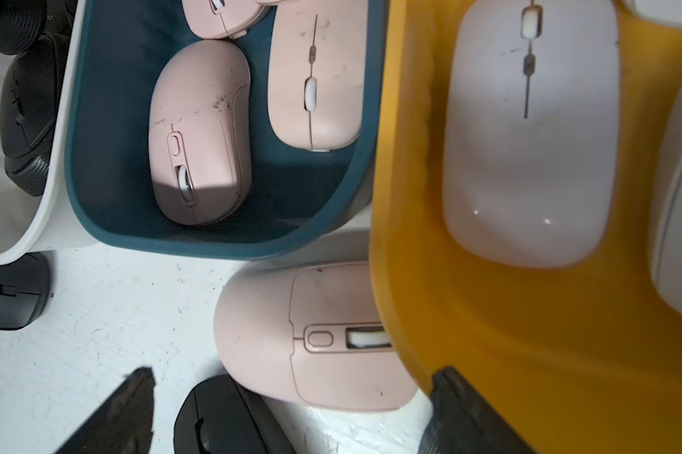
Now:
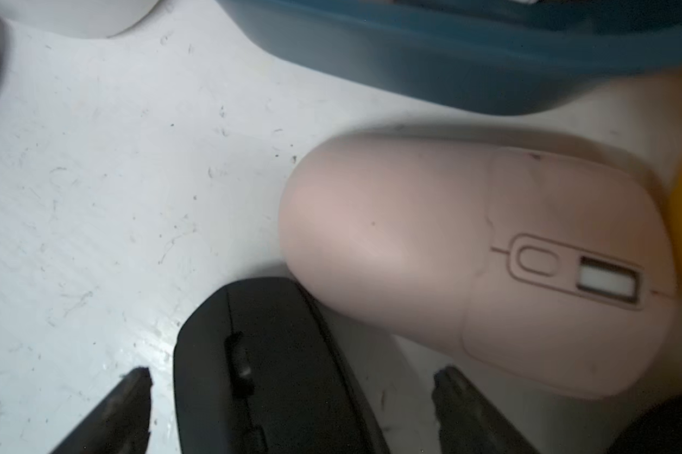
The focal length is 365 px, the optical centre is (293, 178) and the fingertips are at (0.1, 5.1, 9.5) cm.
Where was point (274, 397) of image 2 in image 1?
out of view
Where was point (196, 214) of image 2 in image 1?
[176, 340]
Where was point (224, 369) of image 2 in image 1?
[196, 444]
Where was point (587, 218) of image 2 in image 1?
[351, 302]
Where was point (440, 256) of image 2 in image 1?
[270, 350]
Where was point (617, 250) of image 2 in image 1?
[369, 317]
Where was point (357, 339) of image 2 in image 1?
[277, 405]
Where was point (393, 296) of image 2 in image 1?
[261, 378]
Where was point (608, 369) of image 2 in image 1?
[390, 390]
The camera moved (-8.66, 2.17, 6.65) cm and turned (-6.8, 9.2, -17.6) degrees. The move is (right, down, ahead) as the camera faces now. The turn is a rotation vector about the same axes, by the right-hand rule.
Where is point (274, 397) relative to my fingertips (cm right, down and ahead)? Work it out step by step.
Match in image 1: out of view, so can't triangulate
Depth ~ 10.5 cm
Right of the camera ~ -0.6 cm
Down from the camera ~ 5.9 cm
Offset = (right, down, depth) - fingertips = (-0.6, 5.9, 10.5) - (0.1, 5.1, 9.5) = (-0.7, 0.8, 1.0) cm
Between the fingers? maybe
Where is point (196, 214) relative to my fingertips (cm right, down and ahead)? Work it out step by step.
Match in image 1: (176, 340)
Lens distortion: small
Without the rotation = (176, 340) rotated by (6.8, -9.2, 17.6) degrees = (74, 248)
Shift in x = 74 - 196 = -122 px
Pixels from centre = 74 - 293 = -219 px
Depth = (focal length * move right - pixels from centre * move ahead) / shift = (365 * (-8.66) - (-219) * 6.65) / (-122) = (-3160.9 - (-1456.35)) / (-122) = -1704.55 / (-122) = 14.0 cm
Right of the camera = (x - centre x) * depth / focal length = (196 - 293) * 14.0 / 365 = -3.7 cm
Down from the camera = (y - centre y) * depth / focal length = (214 - 178) * 14.0 / 365 = 1.4 cm
Offset = (right, down, depth) - fingertips = (-3.7, 1.4, 14.0) - (0.1, 5.1, 9.5) = (-3.8, -3.7, 4.5) cm
Between the fingers? no
